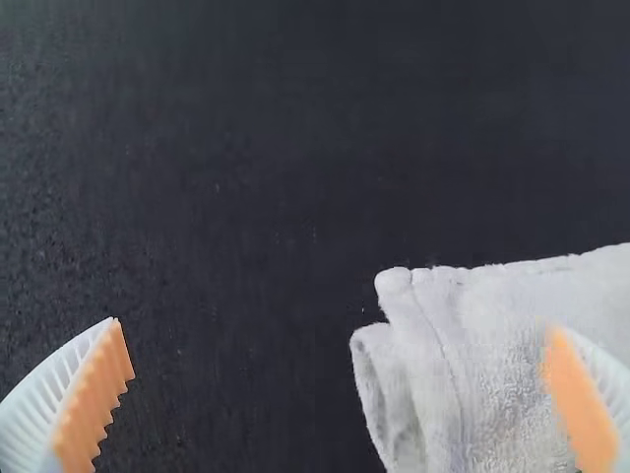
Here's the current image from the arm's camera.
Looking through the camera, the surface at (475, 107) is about 270 mm away.
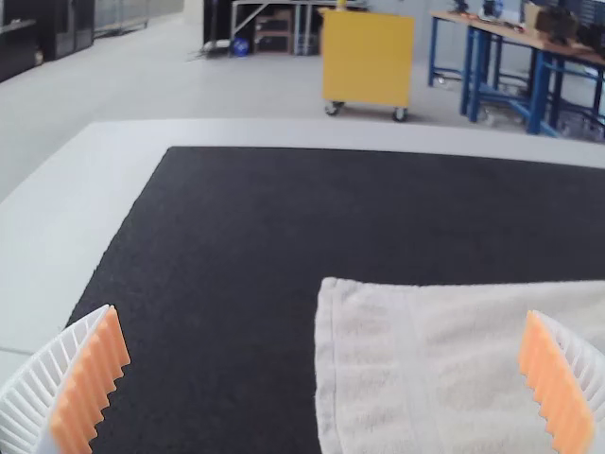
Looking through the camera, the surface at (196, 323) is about 436 mm away.
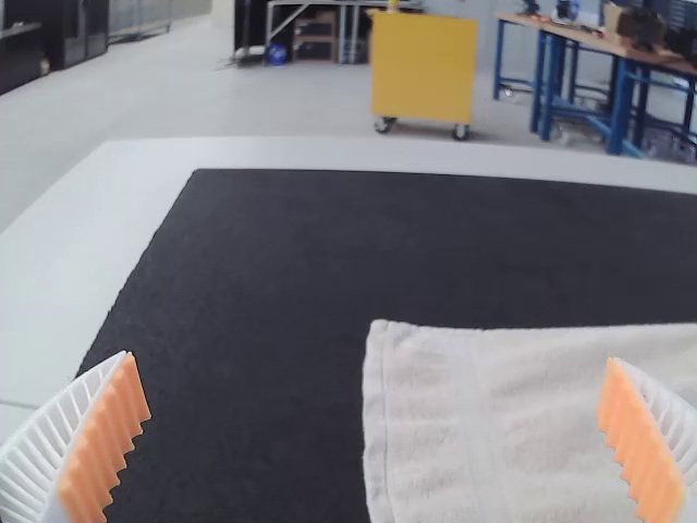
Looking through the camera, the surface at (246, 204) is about 740 mm away.
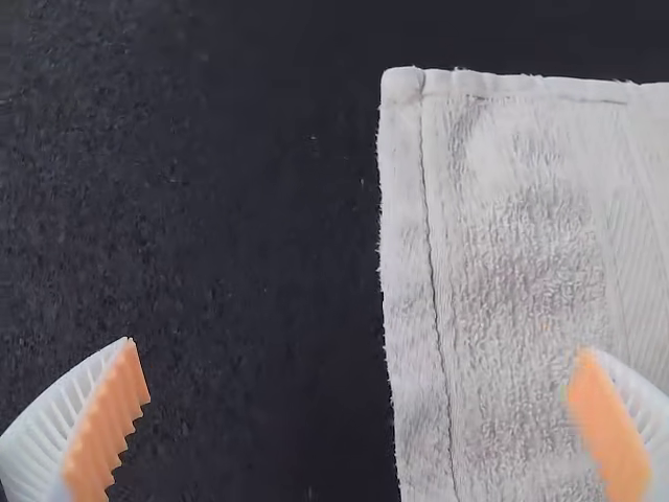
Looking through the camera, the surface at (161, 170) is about 173 mm away.
